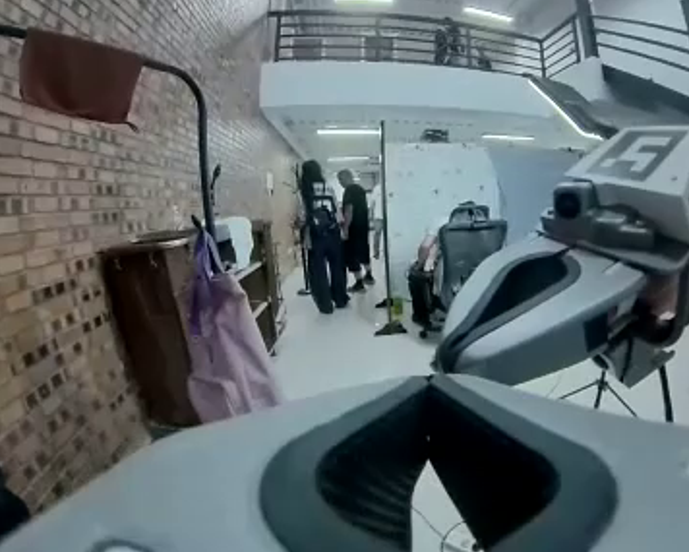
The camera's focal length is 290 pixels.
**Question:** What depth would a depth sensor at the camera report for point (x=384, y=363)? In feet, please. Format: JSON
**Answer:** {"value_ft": 7.4}

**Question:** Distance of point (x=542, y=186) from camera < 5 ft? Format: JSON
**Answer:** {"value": false}

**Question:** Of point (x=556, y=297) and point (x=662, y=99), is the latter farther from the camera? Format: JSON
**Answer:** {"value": true}

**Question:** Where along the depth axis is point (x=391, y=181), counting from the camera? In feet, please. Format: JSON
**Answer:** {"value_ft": 10.2}

